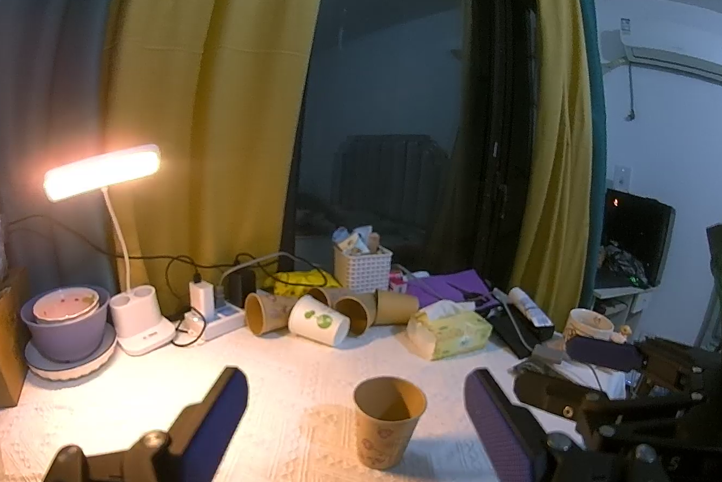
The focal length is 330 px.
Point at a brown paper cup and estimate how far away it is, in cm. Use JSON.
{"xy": [387, 423], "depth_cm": 27.2}
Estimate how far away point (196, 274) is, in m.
0.52
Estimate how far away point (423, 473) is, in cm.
30.2
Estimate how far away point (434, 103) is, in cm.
95.9
